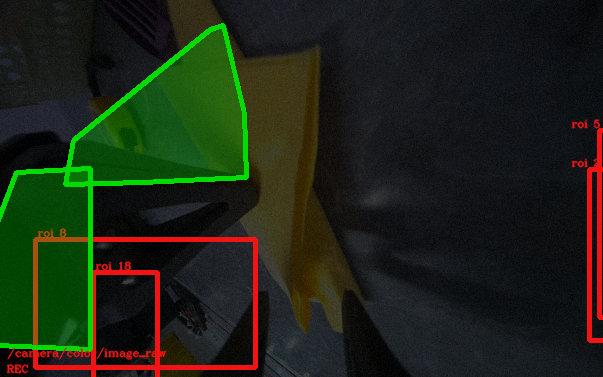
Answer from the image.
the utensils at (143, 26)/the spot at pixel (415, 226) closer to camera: The spot at pixel (415, 226)
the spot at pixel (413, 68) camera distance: 6.6 centimeters
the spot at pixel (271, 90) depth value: 9.1 centimeters
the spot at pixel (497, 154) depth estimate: 6.1 centimeters
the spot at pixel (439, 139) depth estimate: 6.9 centimeters
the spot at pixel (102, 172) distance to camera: 8.1 centimeters
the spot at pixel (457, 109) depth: 6.3 centimeters
